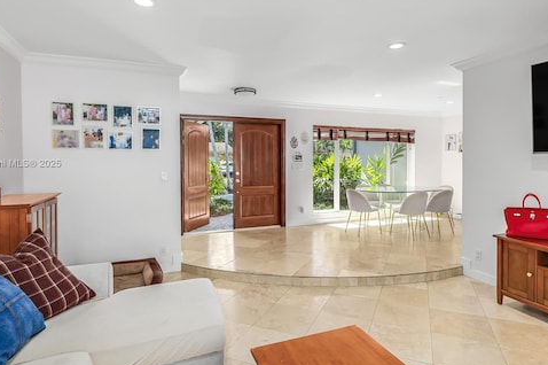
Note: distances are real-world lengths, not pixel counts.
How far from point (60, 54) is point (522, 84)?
4562 millimetres

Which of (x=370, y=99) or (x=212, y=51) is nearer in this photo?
(x=212, y=51)

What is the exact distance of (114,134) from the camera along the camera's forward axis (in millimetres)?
3785

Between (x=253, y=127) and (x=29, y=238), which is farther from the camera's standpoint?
(x=253, y=127)

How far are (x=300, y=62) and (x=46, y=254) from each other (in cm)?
292

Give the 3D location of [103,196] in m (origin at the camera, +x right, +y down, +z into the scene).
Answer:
(-1.86, 0.15, 3.80)

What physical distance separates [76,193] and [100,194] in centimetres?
23

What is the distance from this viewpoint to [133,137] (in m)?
3.86

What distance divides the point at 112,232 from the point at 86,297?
1665mm

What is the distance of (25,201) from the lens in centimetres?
264

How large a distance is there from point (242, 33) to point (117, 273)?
2.50 metres

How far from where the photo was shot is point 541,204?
311 centimetres

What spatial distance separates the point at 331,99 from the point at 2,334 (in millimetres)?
5362

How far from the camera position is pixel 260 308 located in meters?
3.18

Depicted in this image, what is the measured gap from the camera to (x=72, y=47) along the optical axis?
3242 millimetres

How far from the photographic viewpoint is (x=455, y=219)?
724 cm

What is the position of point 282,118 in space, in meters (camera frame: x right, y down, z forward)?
(0.16, -1.20, 6.33)

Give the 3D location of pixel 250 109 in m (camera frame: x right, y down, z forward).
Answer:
(-0.42, -1.32, 6.11)

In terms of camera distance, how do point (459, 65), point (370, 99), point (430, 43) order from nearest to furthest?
1. point (430, 43)
2. point (459, 65)
3. point (370, 99)

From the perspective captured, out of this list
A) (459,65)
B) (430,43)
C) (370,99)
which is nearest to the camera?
(430,43)

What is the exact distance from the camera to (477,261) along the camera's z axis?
3773 mm

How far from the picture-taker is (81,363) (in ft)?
5.23
